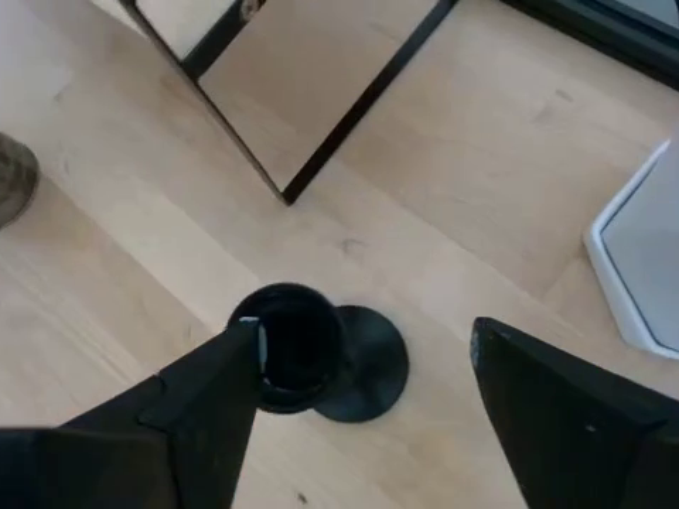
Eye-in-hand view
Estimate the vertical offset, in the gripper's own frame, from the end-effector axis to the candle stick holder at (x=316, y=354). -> Down 1.0cm.
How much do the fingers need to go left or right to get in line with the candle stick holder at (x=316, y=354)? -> Left 1.2cm.
